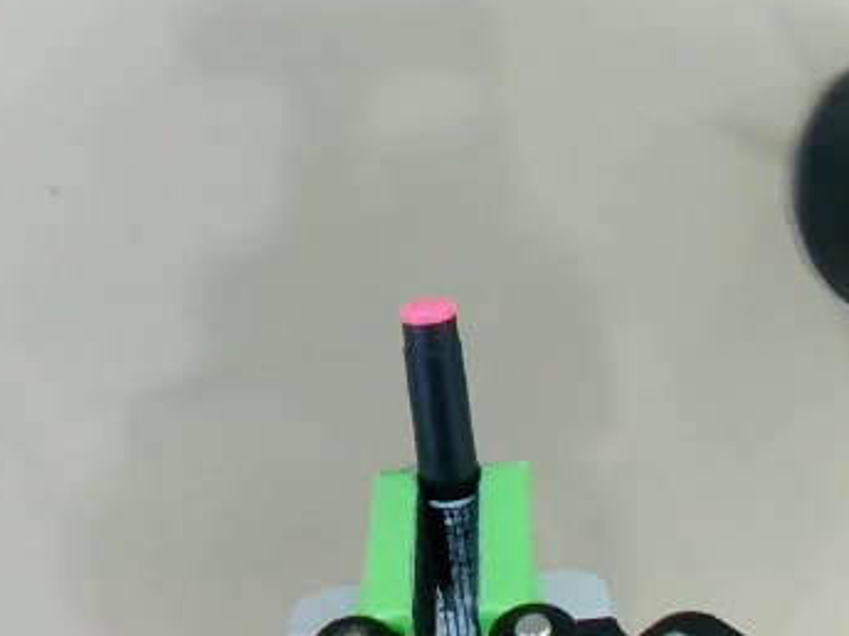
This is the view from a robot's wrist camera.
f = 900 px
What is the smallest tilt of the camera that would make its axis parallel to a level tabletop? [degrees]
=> 80 degrees
